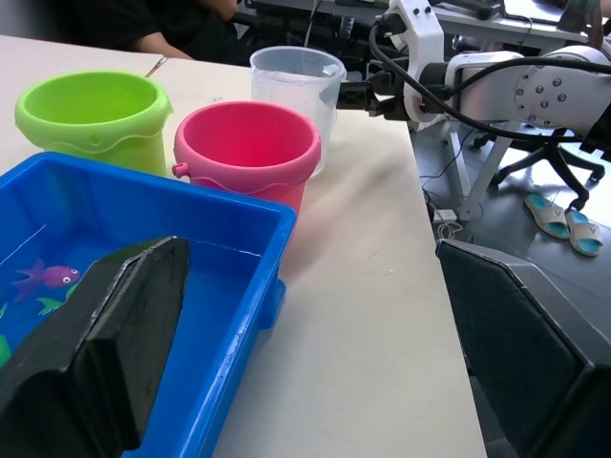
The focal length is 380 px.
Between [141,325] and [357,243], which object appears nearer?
[141,325]

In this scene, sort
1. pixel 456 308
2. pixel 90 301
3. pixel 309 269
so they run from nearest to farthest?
pixel 90 301, pixel 456 308, pixel 309 269

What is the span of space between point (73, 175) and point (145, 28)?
76.4cm

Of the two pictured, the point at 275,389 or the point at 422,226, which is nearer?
the point at 275,389

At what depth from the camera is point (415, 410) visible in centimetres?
24.3

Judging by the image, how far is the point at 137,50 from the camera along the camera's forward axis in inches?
34.74

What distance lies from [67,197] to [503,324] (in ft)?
0.99

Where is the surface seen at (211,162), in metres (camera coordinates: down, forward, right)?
(-0.045, 0.257, -0.063)

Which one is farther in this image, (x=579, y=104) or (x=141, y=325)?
(x=579, y=104)

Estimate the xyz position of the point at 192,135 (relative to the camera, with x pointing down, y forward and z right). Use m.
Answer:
(-0.073, 0.293, -0.087)

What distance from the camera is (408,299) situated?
310 mm

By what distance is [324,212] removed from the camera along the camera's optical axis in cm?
38.0

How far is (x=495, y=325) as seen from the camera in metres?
0.07

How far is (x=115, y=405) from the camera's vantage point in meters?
0.06

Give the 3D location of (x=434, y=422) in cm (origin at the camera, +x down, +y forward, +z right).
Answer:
(12.4, 23.9, 8.4)

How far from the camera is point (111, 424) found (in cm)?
6.1

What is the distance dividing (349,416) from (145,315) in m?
0.20

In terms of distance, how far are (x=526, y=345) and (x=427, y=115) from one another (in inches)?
14.06

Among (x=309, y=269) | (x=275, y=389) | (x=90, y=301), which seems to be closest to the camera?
(x=90, y=301)

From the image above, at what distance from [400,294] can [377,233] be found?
0.07 metres

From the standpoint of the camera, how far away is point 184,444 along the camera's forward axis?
0.14m

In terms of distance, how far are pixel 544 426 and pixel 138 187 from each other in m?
0.26

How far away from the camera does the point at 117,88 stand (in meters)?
0.35
